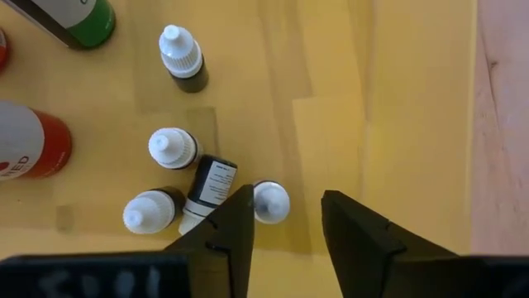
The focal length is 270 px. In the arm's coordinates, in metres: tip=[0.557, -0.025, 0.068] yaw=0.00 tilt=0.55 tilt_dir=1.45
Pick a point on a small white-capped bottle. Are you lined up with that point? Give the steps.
Small white-capped bottle: pixel (175, 148)
Going straight down, the gripper lands at: (290, 198)
Gap right in the picture: about -0.047 m
Gap up in the picture: about 0.020 m
Picture right, in the arm's axes = (cos(yaw), sin(yaw)) = (cos(0.00), sin(0.00)) = (1.000, 0.000)
Picture up, in the arm's axes = (-sin(yaw), cos(yaw)) = (0.000, 1.000)
Move = gap right * picture right + gap up * picture up = -0.047 * (1.000, 0.000) + 0.020 * (0.000, 1.000) = (-0.047, 0.020) m
New position = tip + move = (0.557, -0.025) + (-0.047, 0.020) = (0.510, -0.005) m
Length of the move = sqrt((-0.047)^2 + 0.020^2) = 0.051 m
Lined up (within 0.02 m)? 0.051 >= 0.02, so no
